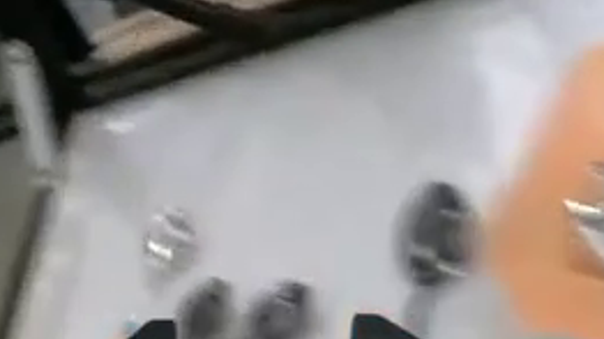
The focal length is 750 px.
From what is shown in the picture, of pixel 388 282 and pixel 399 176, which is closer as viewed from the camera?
pixel 388 282

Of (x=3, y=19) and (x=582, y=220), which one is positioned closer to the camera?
(x=582, y=220)

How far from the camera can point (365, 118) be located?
2.121ft

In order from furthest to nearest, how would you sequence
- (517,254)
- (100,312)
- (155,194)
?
(155,194) → (100,312) → (517,254)

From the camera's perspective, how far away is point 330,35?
762 millimetres

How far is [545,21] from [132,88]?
0.401m

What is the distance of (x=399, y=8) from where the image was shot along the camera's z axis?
0.754 metres

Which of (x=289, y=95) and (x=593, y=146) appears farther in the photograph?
(x=289, y=95)

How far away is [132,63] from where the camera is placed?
0.820 m

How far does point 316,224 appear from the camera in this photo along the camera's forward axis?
0.572 meters

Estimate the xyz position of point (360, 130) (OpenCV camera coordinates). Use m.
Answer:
(0.045, -0.031, 0.638)

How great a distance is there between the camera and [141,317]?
21.87 inches

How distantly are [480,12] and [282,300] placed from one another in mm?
348

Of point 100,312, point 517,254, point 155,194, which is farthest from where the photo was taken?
point 155,194

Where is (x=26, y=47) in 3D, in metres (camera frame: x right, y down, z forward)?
(-0.280, -0.125, 0.737)

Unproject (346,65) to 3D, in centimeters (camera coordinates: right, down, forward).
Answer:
(3.7, -9.4, 71.3)

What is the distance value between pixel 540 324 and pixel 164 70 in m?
0.479

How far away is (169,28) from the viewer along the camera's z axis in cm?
82.9

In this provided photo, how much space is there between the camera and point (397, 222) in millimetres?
548

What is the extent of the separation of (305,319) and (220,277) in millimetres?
86

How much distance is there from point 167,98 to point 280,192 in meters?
0.226

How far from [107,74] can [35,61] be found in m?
0.093

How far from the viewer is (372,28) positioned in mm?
748
